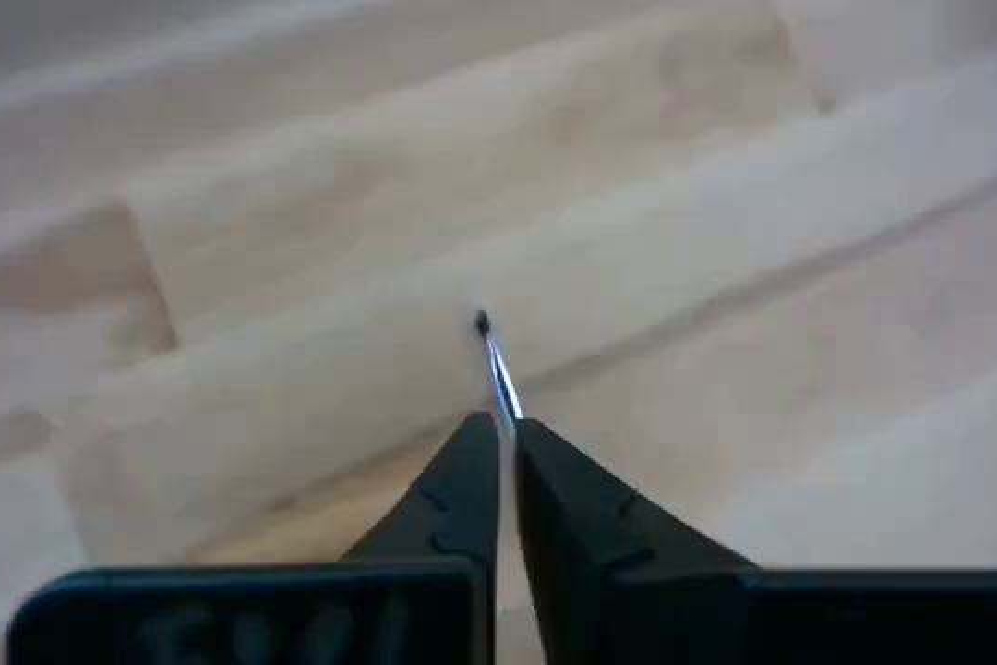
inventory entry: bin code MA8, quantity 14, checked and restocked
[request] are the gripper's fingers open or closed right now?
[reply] they're nearly closed, with just a narrow gap between them.
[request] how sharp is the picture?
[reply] pretty blurry and soft
[request] depth from camera for the thin makeup brush at pixel (495, 370)
No need to be exact. Use a full sentence.
[reply] The thin makeup brush at pixel (495, 370) lies at roughly 6 inches from the camera.
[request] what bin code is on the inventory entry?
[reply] the bin code is MA8.
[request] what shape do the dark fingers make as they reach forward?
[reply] they taper to narrow, blunt tips.
